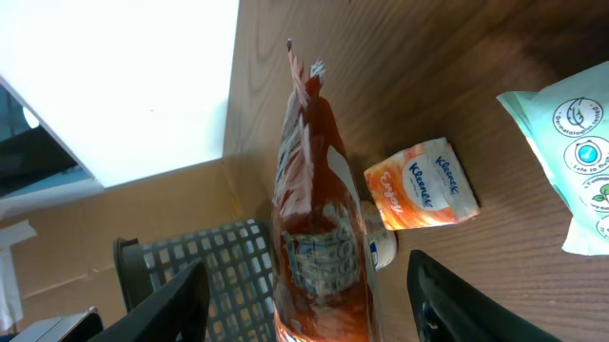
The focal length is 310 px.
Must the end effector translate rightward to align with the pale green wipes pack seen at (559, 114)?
Yes.
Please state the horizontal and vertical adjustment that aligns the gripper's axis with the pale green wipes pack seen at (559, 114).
You'd move 9.8 centimeters to the right and 4.2 centimeters up.
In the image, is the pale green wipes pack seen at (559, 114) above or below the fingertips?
In the image, the pale green wipes pack seen at (559, 114) is above the fingertips.
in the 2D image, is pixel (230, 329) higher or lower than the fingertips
In the 2D image, pixel (230, 329) appears lower than the fingertips.
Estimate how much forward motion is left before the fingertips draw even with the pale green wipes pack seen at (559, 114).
I'd say 4.4 centimeters.
